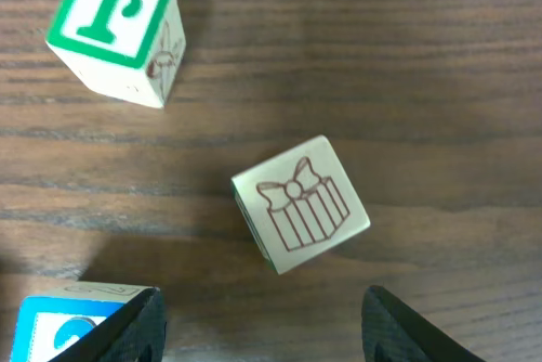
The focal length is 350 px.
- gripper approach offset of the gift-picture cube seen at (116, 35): 0.038 meters
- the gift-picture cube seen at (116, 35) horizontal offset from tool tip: 0.042 meters left
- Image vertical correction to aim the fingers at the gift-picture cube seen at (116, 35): up
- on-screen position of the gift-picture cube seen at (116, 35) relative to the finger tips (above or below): above
